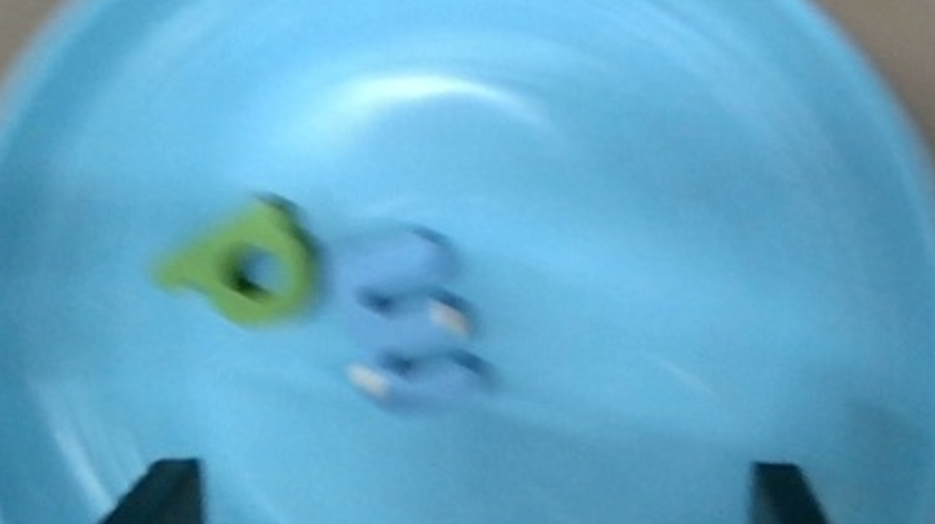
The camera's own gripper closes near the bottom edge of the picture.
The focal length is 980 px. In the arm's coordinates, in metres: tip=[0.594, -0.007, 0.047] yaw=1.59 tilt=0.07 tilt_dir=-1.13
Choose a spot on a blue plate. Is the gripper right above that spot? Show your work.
Blue plate: pixel (510, 56)
Where the gripper would land: (499, 428)
Gap right in the picture: about 0.004 m
Gap up in the picture: about 0.078 m
Picture right, in the arm's axes = (cos(yaw), sin(yaw)) = (cos(1.59), sin(1.59)) = (-0.019, 1.000)
Picture up, in the arm's axes = (-sin(yaw), cos(yaw)) = (-1.000, -0.019)
Move = gap right * picture right + gap up * picture up = 0.004 * (-0.019, 1.000) + 0.078 * (-1.000, -0.019) = (-0.078, 0.003) m
Target = tip + move = (0.594, -0.007) + (-0.078, 0.003) = (0.516, -0.004) m
Length of the move = sqrt((-0.078)^2 + 0.003^2) = 0.078 m
Lined up (within 0.02 m)? 0.078 >= 0.02, so no
